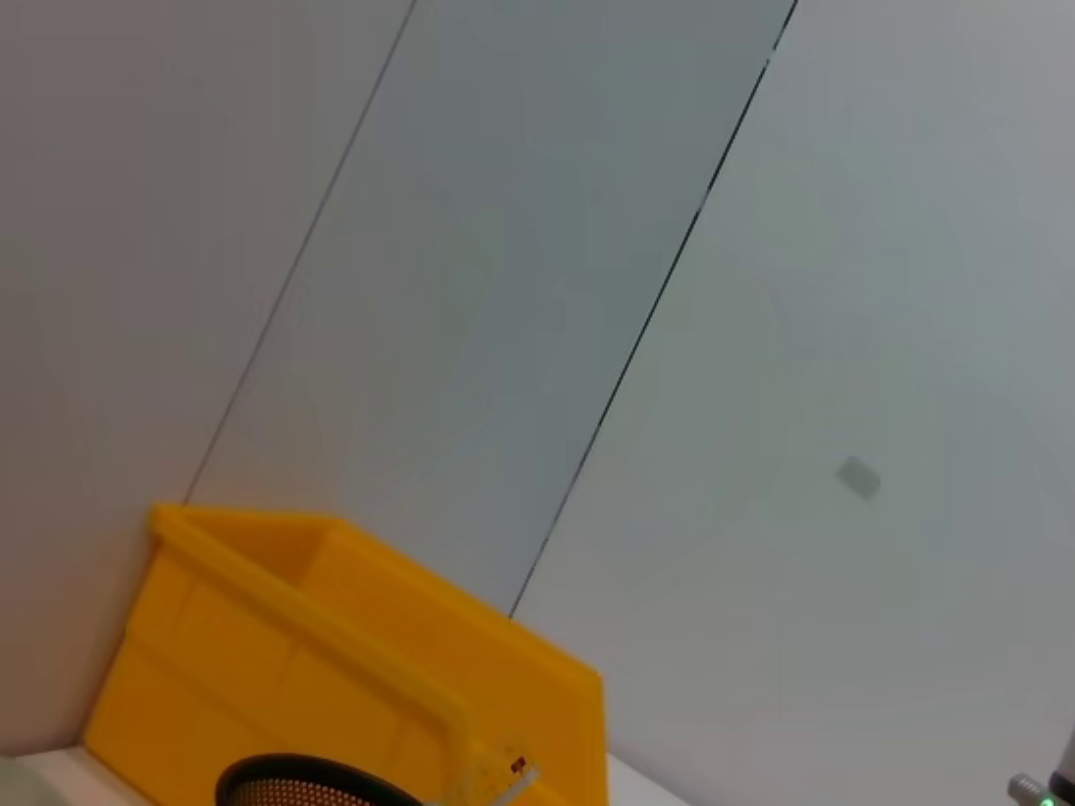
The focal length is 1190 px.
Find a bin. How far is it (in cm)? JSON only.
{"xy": [337, 679], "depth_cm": 50.0}
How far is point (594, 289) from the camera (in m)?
0.832
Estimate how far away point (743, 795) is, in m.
0.867
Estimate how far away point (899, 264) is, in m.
0.878
